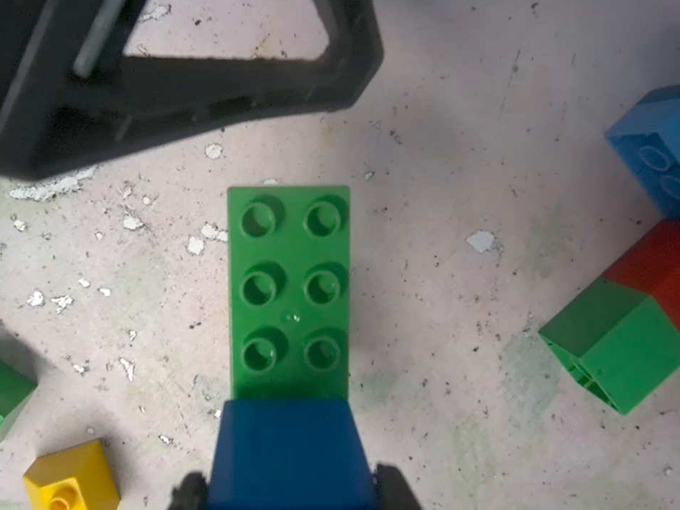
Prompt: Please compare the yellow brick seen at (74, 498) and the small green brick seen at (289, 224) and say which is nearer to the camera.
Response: the small green brick

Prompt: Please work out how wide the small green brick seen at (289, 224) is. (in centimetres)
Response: approx. 2.9 centimetres

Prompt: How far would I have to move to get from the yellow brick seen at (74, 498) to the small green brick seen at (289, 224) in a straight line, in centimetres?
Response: approx. 16.4 centimetres

